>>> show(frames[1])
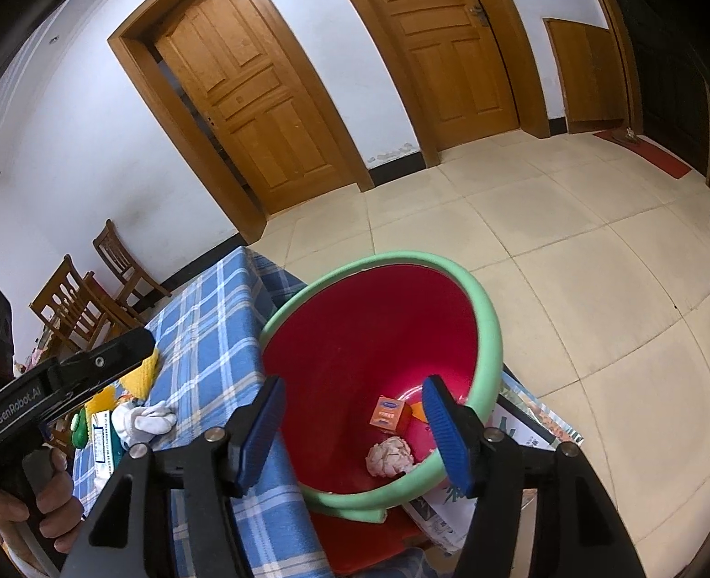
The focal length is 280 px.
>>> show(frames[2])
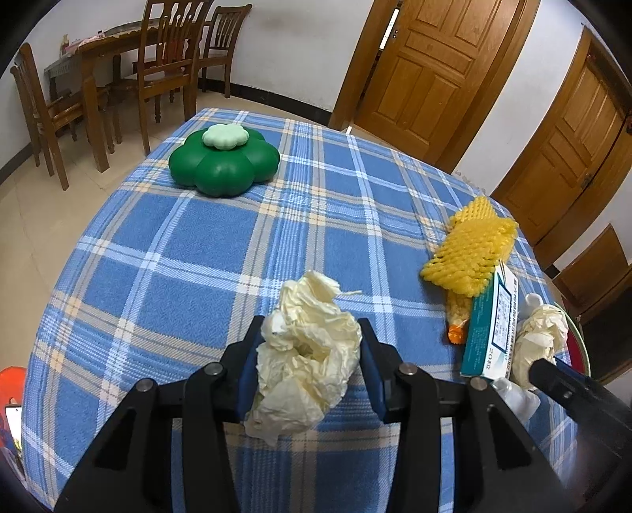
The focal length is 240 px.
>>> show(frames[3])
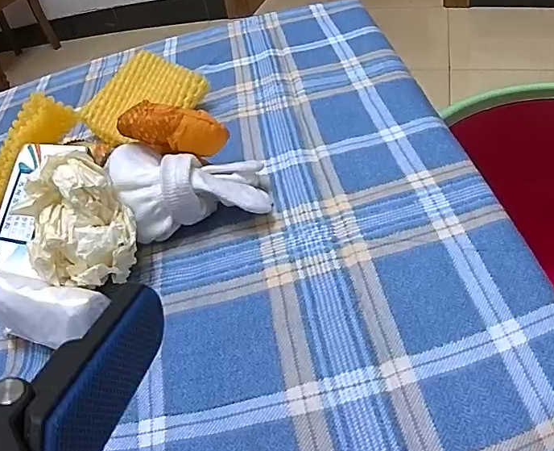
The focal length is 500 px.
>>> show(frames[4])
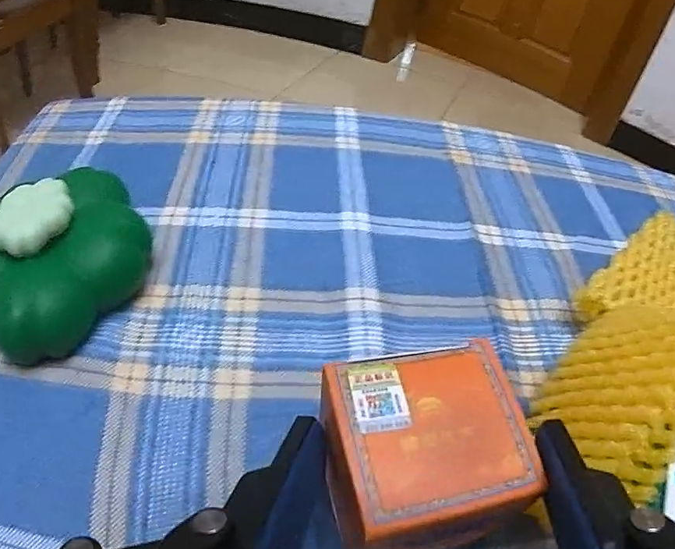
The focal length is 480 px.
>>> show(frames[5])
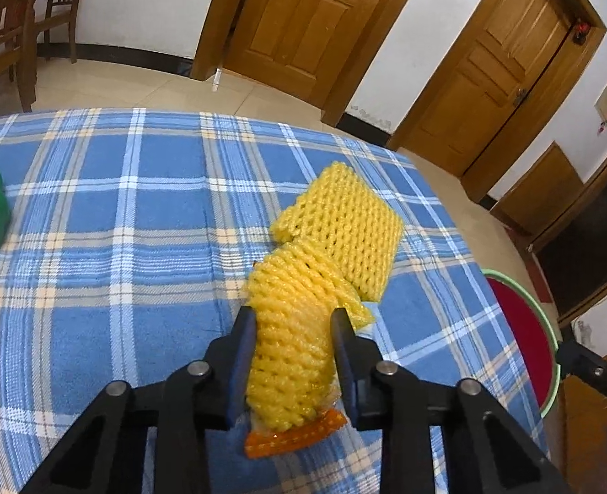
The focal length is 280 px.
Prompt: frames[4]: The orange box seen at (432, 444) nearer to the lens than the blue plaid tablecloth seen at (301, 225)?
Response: Yes.

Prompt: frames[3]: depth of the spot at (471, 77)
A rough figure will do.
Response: 1.3 meters.

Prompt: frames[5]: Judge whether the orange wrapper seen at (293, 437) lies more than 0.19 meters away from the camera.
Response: No.

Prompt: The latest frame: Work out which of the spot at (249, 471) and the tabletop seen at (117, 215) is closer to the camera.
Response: The spot at (249, 471).

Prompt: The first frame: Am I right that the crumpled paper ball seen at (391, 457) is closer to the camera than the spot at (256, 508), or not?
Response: No.

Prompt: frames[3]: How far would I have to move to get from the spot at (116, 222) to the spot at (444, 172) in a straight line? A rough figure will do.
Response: 0.2 meters.

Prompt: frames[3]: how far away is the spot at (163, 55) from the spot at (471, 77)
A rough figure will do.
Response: 1.1 meters.

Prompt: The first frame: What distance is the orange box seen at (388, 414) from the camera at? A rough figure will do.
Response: 0.4 meters.

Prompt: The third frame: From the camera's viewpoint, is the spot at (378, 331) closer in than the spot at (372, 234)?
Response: Yes.

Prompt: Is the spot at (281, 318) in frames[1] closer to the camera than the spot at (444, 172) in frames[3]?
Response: No.

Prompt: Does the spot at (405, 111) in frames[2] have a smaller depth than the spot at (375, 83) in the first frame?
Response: No.

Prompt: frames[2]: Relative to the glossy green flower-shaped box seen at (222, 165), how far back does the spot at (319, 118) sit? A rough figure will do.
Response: 1.5 meters.

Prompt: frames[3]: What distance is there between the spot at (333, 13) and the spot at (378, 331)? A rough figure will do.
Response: 0.3 meters.

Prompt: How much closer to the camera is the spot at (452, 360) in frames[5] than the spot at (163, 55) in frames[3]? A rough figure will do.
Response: 0.3 meters.

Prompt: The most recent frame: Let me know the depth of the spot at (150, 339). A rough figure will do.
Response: 0.1 meters.

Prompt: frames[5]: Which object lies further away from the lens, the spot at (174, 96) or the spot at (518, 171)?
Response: The spot at (518, 171).

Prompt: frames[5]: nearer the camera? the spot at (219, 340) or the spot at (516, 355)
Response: The spot at (219, 340).

